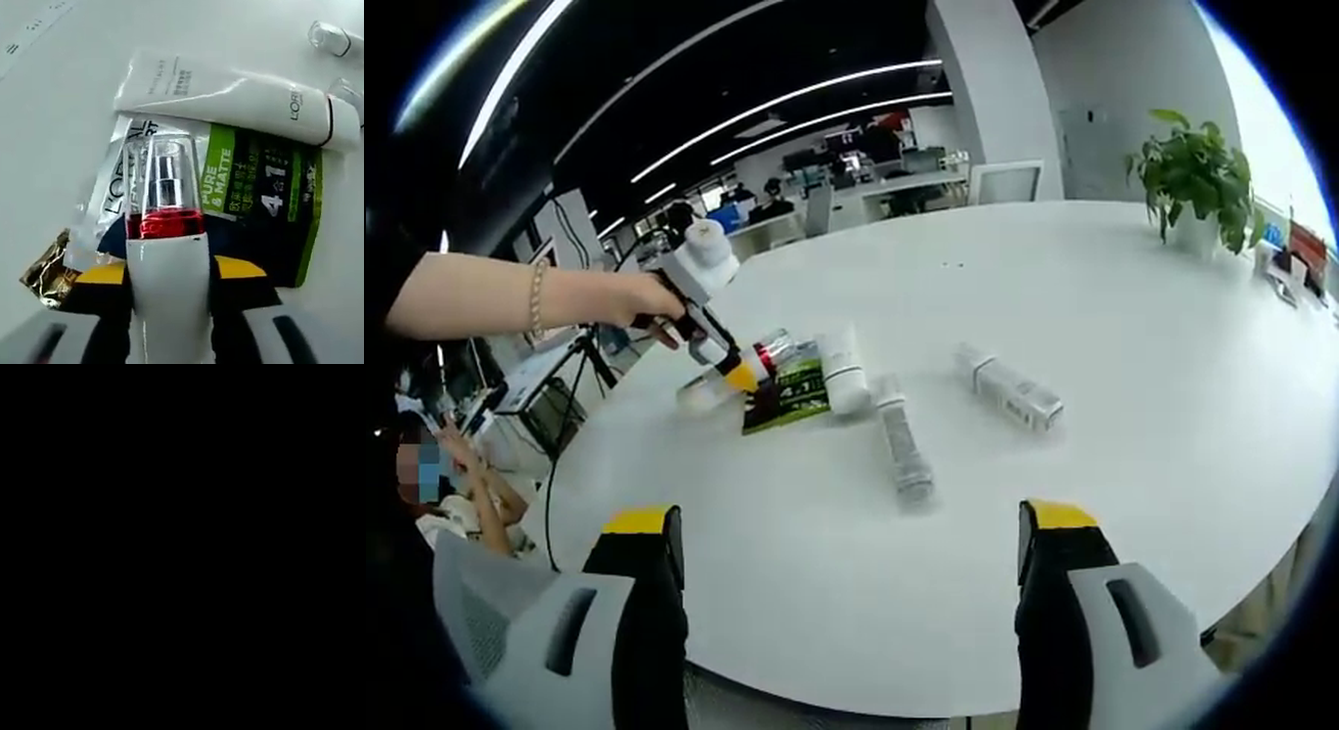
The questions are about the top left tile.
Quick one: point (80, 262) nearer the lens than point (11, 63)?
yes
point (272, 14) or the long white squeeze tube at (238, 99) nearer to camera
long white squeeze tube at (238, 99)
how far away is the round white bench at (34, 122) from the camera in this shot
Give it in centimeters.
14.2
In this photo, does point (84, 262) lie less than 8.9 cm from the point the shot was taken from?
no
